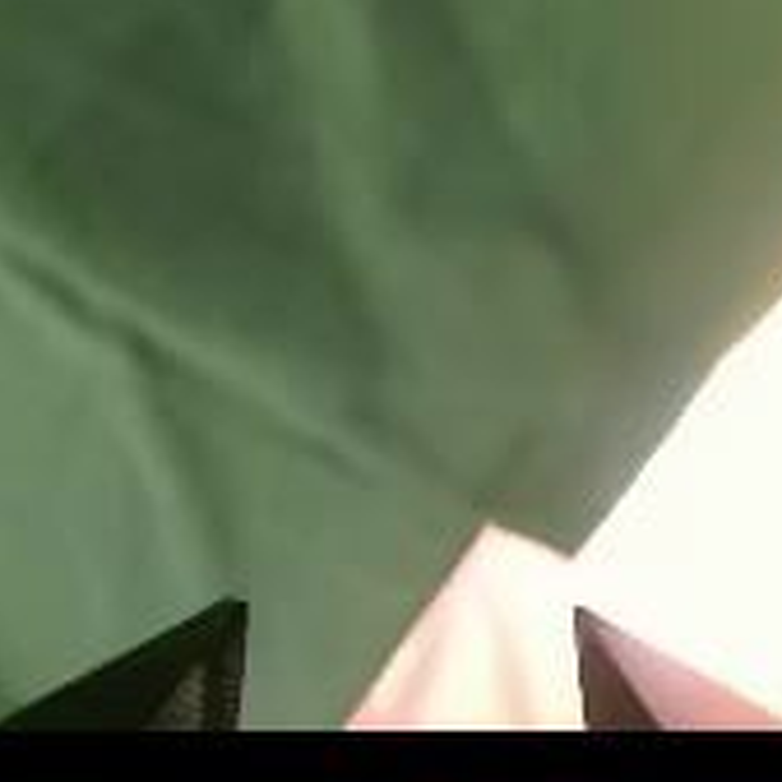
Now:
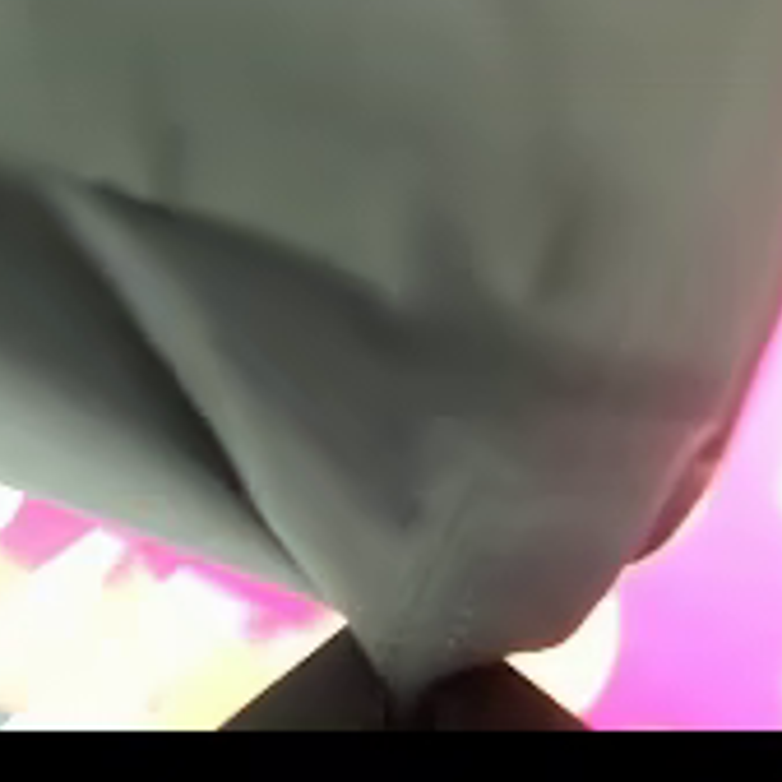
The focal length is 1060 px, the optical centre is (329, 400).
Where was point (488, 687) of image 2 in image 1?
on the gripper
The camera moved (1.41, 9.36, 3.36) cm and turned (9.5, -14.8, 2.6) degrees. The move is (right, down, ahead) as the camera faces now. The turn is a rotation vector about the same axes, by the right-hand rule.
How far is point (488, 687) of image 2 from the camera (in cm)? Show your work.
In image 1: it moves with the camera, so can't triangulate
Depth by eye ≈ 12.5 cm
